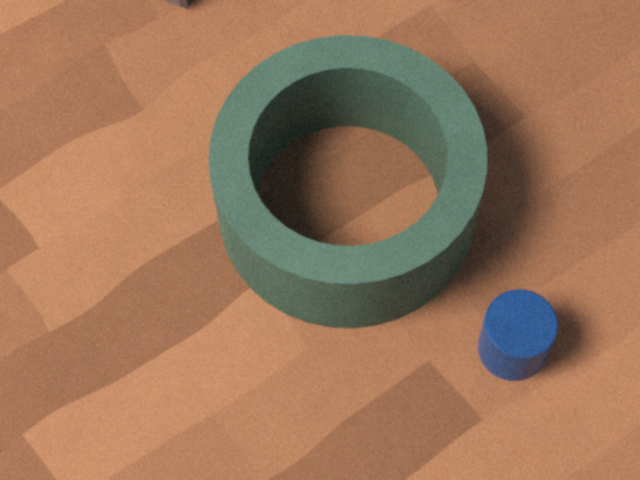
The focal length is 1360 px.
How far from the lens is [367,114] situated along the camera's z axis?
567mm

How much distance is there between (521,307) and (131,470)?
6.32 inches

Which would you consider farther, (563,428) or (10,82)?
(10,82)

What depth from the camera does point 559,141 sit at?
0.574 metres

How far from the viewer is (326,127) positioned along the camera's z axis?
0.578 meters

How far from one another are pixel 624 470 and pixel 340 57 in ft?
0.633

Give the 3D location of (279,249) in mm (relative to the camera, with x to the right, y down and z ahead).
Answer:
(-15, 4, 504)

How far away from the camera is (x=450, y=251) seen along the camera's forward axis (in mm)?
513

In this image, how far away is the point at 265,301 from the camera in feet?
1.794

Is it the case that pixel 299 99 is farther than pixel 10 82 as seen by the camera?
No

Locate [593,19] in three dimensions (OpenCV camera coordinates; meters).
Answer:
(0.120, -0.097, 0.598)

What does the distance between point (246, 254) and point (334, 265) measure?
36 mm

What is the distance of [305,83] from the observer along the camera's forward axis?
0.538 metres

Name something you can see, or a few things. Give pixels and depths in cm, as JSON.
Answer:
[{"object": "cylinder", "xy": [517, 334], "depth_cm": 50.9}]

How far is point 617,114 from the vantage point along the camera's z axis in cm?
57.9

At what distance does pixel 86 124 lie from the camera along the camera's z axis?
0.581 metres

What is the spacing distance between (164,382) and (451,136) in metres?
0.147
